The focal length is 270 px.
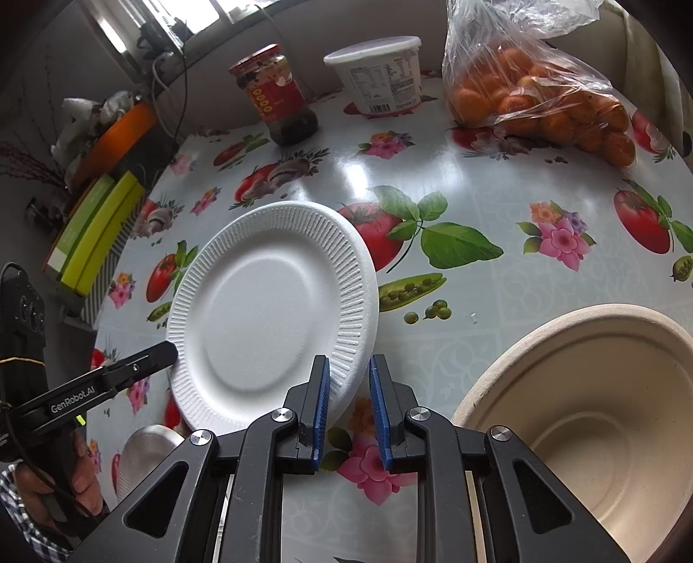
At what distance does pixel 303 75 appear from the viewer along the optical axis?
36.7 centimetres

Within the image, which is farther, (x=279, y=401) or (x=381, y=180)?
(x=381, y=180)

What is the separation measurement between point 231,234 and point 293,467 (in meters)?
0.18

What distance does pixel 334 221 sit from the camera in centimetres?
15.7

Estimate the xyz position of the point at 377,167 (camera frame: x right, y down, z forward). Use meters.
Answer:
(0.028, -0.111, 0.214)

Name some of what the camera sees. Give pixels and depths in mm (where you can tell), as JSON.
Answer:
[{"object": "white tub", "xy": [381, 78], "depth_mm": 216}, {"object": "big beige bowl", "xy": [606, 411]}, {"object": "red-labelled jar", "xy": [276, 95], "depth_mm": 237}]

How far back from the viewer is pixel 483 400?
0.272 ft

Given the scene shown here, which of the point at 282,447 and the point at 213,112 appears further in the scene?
the point at 213,112

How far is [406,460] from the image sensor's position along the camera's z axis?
0.213 feet

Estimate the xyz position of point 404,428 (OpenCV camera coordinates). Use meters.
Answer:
(0.019, 0.043, 0.077)

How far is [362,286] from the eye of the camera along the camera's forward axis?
13.4 centimetres

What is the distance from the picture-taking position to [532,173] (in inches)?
6.17

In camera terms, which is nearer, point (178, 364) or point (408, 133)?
point (178, 364)

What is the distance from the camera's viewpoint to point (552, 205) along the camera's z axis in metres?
0.14

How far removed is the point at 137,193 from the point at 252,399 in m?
0.56

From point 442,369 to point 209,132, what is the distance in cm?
58.9

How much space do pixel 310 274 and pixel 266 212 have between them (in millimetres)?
66

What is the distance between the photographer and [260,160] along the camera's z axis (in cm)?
30.8
